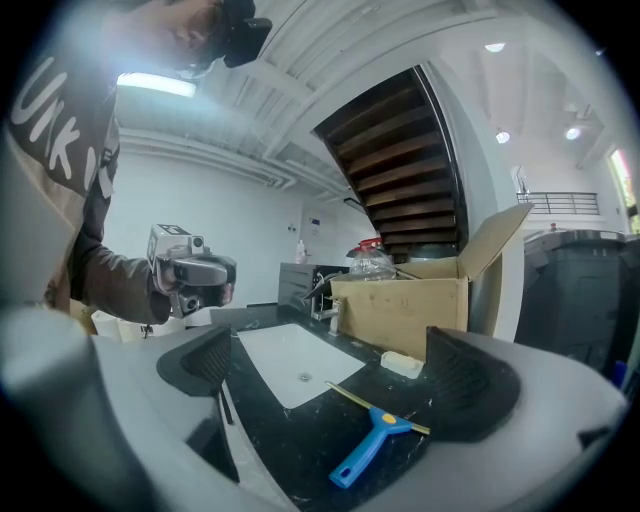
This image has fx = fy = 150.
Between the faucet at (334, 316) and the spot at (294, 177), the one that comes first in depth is the faucet at (334, 316).
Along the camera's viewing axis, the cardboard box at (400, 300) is 44.6 cm out.
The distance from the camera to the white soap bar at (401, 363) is 35.7 cm.
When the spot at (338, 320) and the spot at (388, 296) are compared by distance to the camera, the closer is the spot at (388, 296).
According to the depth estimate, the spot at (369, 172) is 185.3 cm from the camera.
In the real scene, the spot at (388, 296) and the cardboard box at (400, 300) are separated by 4.5 cm, point to point.
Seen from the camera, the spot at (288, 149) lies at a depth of 207.6 cm.
